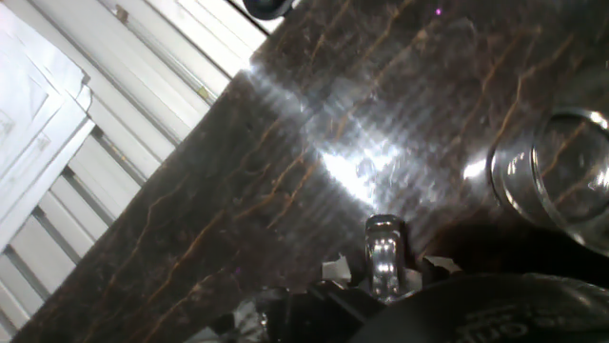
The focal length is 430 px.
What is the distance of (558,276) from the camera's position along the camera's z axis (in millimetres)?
293

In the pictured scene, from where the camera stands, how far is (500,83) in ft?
0.998

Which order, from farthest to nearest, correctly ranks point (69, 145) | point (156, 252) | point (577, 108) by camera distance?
point (69, 145), point (156, 252), point (577, 108)

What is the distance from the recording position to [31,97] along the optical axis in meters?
0.385

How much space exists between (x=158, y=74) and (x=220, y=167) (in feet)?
0.322

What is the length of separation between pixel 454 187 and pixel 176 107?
0.754ft

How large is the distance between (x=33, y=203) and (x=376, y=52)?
0.321 m

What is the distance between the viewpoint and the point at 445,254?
30.7 cm

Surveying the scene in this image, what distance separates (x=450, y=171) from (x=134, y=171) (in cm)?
25.5

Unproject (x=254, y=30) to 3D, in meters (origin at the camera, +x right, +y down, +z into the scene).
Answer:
(-0.045, -0.116, 0.348)

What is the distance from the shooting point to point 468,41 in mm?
310

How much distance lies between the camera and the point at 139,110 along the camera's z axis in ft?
1.203

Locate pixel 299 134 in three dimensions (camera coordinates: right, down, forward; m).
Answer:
(-0.009, -0.031, 0.333)

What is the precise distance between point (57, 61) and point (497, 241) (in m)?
0.391

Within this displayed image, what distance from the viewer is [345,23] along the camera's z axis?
0.329m

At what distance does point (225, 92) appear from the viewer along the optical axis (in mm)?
347

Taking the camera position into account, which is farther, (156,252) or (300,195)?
(156,252)

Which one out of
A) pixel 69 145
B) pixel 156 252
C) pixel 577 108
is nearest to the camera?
pixel 577 108

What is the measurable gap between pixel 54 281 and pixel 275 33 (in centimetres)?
28.3

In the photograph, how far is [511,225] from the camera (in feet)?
0.984

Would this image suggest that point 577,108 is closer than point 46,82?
Yes

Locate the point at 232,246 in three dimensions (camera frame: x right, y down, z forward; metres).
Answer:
(-0.062, 0.057, 0.340)

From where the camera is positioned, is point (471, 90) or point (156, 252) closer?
point (471, 90)
